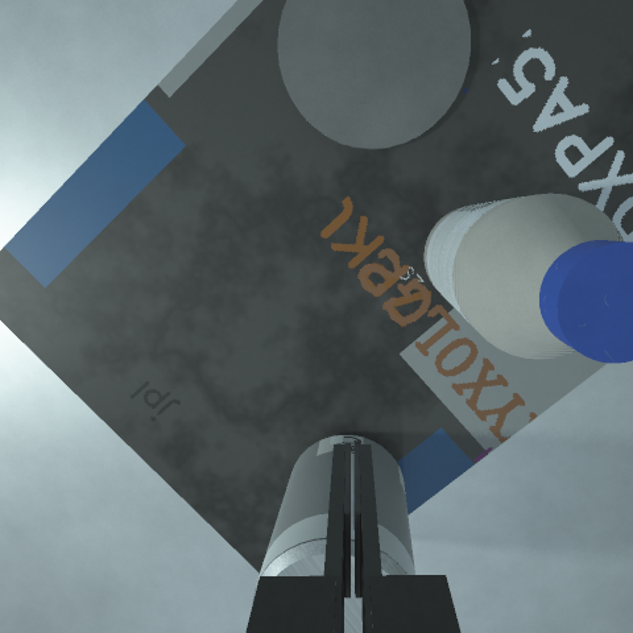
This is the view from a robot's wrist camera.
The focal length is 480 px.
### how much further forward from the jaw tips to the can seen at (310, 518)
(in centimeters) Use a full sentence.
To be level with the can seen at (310, 518), the gripper must still advance 7.4 centimeters.

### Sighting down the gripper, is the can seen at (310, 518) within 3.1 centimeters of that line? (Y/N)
N.

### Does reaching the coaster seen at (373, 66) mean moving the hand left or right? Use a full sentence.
The coaster seen at (373, 66) lies to the gripper's right.

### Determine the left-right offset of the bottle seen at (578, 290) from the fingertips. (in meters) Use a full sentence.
The left-right offset of the bottle seen at (578, 290) with respect to the end effector is 0.055 meters to the right.

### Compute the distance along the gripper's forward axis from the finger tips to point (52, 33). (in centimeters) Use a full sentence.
In the gripper's forward direction, the gap from the tips to point (52, 33) measures 17.5 centimeters.

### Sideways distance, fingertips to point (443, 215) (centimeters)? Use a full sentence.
With respect to the gripper tips, the lateral displacement of point (443, 215) is 5.4 centimeters to the right.

